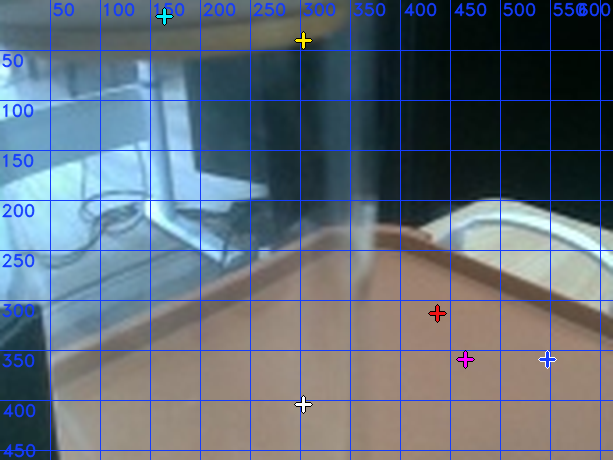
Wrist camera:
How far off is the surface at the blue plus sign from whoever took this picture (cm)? ~26.7 cm.
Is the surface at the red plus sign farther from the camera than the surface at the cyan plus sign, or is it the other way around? The surface at the red plus sign.
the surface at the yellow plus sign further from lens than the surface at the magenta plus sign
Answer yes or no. No.
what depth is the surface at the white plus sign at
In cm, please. ~12.7 cm.
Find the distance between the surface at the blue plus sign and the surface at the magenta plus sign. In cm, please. ~2.9 cm.
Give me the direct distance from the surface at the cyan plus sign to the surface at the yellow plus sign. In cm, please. ~1.9 cm.
